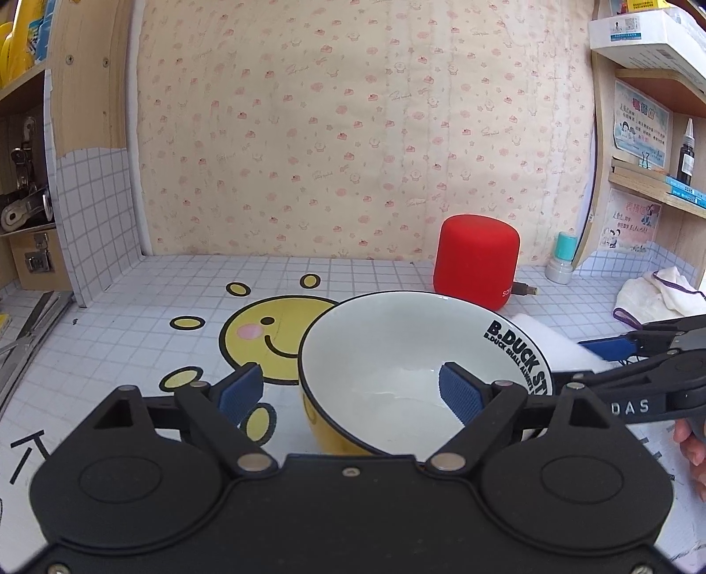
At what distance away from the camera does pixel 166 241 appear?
1.273ft

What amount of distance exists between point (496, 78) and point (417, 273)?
242 mm

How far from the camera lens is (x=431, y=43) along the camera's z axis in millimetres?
259

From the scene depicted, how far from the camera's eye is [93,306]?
26.8cm

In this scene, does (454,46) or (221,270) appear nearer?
(454,46)

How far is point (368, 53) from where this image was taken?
269 millimetres

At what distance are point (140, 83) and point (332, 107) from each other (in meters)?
0.248

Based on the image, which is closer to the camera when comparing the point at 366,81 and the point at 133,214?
the point at 366,81

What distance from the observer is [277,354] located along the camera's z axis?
233 mm

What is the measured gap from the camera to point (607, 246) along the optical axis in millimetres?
334

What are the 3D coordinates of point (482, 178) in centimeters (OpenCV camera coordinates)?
(14.7, -12.5, 32.9)

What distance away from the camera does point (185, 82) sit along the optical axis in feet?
0.930

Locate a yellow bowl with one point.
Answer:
(396, 345)

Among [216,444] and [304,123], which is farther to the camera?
[304,123]

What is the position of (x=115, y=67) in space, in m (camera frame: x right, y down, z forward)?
(-0.278, -0.263, 0.243)

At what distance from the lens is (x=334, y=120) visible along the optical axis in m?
0.309

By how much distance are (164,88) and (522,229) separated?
0.461 metres
